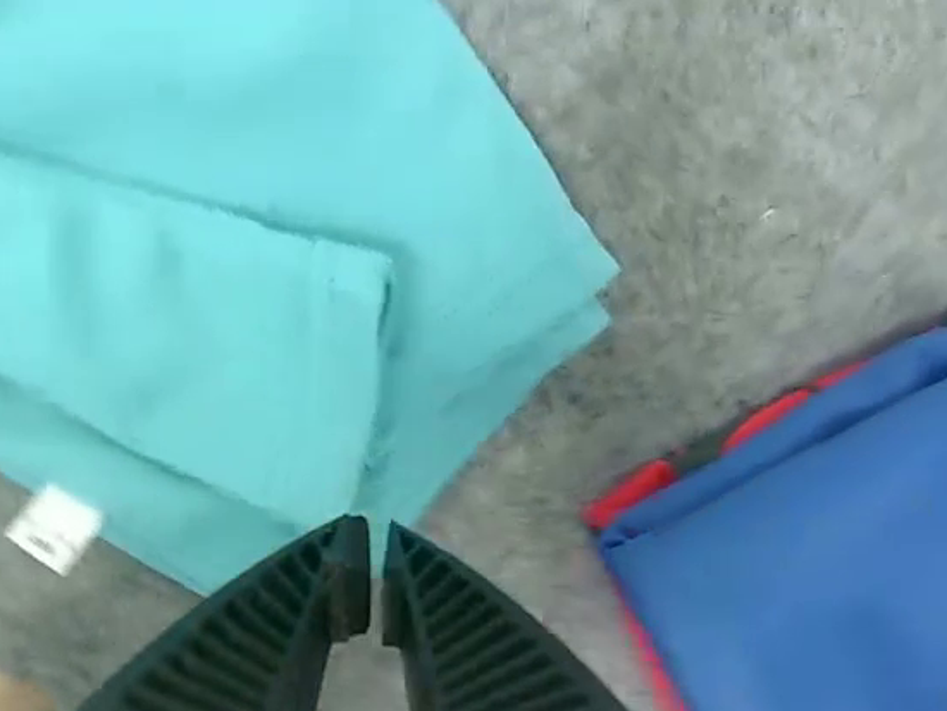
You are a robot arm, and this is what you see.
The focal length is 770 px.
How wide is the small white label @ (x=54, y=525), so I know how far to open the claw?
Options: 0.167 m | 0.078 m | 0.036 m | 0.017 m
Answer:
0.017 m
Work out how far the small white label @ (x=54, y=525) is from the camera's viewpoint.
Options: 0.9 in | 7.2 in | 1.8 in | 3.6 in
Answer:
7.2 in
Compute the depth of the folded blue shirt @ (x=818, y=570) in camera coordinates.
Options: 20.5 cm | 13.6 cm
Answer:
20.5 cm
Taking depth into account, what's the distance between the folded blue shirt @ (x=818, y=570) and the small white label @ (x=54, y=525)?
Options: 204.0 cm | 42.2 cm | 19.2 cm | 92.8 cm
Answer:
19.2 cm
